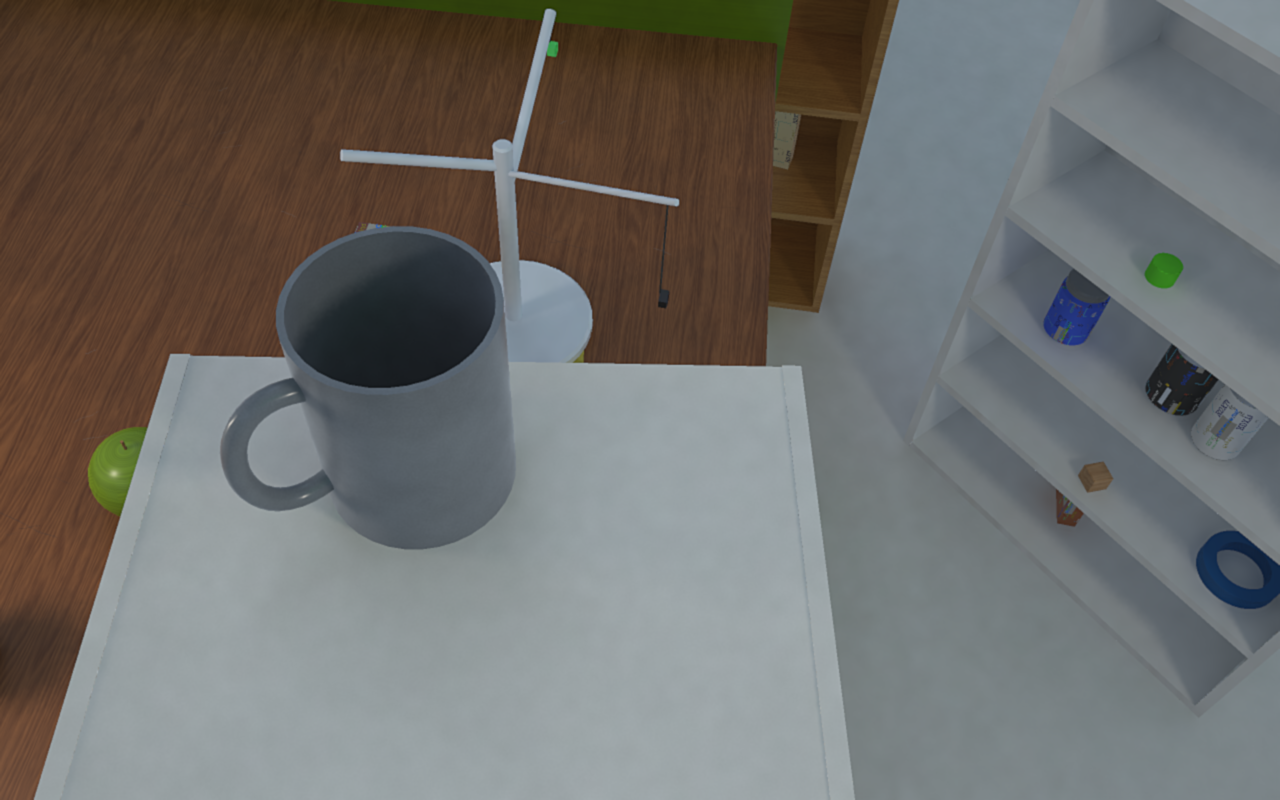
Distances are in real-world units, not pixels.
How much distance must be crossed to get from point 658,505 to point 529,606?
7.5 cm

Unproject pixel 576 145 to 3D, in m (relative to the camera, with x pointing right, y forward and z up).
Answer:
(-0.071, 1.265, 0.284)

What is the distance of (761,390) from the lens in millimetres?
551

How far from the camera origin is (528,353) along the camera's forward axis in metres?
1.063

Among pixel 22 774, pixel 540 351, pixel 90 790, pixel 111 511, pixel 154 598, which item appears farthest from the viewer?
pixel 540 351

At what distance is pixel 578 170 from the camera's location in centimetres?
124.0

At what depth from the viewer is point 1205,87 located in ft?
4.608

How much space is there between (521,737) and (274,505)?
0.137 meters

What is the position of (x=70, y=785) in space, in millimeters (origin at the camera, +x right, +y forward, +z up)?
(-213, 424, -144)

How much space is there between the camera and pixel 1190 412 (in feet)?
5.101

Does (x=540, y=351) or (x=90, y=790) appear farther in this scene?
(x=540, y=351)

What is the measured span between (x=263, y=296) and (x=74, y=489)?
10.02 inches

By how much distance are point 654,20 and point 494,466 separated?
3.404 feet

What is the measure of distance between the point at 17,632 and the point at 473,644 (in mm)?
604

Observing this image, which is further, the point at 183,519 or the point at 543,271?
the point at 543,271

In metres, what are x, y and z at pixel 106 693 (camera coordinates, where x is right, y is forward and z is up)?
(-0.210, 0.446, -0.116)

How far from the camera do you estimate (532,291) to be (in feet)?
3.644

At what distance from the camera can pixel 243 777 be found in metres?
0.429

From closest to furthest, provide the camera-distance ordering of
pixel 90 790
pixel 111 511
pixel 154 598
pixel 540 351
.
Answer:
pixel 90 790, pixel 154 598, pixel 111 511, pixel 540 351

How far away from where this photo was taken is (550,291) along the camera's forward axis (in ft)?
3.647

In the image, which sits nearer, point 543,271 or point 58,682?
point 58,682

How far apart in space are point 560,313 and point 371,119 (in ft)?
1.216

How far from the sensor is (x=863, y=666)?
1731 millimetres
